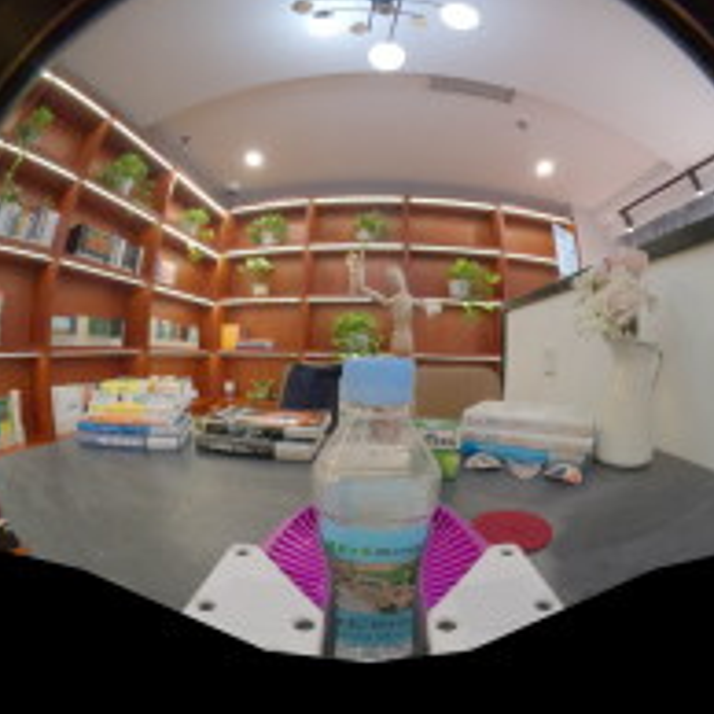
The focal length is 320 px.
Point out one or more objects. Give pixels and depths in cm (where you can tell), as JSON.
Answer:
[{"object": "small round red dish", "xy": [513, 531], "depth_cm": 25.3}, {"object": "round ceiling lamp", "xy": [380, 5]}, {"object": "clear plastic bottle", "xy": [373, 513]}, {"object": "grey table", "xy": [178, 513], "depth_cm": 27.7}, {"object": "pale flower arrangement", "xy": [616, 299], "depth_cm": 36.0}, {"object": "white partition", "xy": [712, 384]}]

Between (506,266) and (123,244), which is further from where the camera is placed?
(506,266)

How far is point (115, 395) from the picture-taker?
507mm

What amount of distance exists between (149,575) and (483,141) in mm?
2506

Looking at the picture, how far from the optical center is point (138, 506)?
0.885 feet

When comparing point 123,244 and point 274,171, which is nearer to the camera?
point 123,244

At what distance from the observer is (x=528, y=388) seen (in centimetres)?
112.5

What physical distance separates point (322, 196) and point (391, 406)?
2764mm

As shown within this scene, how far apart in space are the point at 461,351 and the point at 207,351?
2132 mm

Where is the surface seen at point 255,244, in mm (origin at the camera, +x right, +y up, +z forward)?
(-883, 978, 2582)

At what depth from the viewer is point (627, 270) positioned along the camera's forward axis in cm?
40.3

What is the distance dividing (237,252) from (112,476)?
2562 mm

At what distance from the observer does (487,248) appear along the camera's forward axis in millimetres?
2377

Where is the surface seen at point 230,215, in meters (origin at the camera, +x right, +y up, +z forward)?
(-1.174, 1.308, 2.590)

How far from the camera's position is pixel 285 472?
1.453 feet

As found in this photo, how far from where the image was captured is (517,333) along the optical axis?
126.4 cm

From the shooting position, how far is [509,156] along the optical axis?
5.967ft

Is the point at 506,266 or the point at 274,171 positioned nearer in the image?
the point at 274,171
